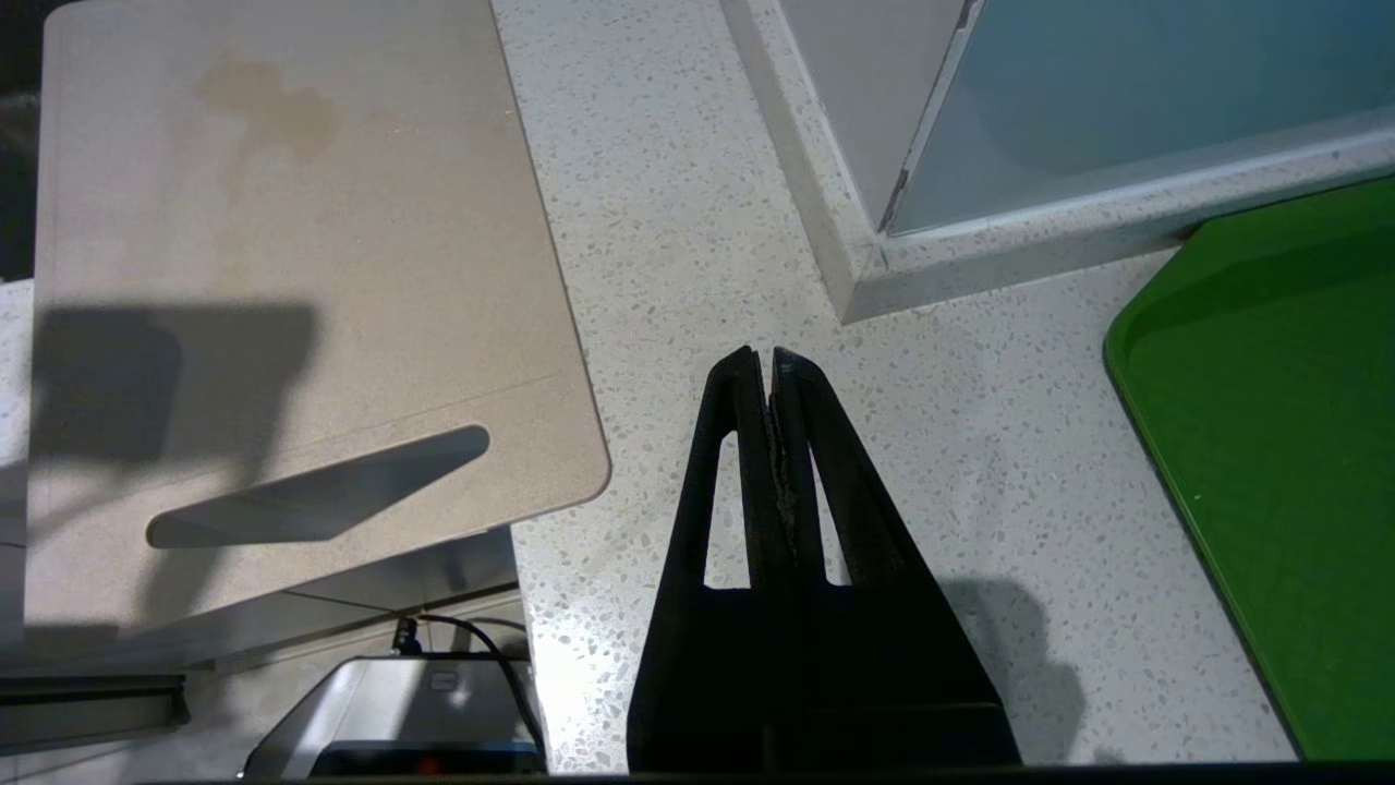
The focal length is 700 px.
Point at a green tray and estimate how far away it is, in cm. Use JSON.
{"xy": [1274, 459], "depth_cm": 30.8}
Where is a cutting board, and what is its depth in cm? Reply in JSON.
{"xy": [295, 272], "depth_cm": 35.3}
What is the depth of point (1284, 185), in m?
0.315
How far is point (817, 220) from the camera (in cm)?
33.3
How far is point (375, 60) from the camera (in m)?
0.397
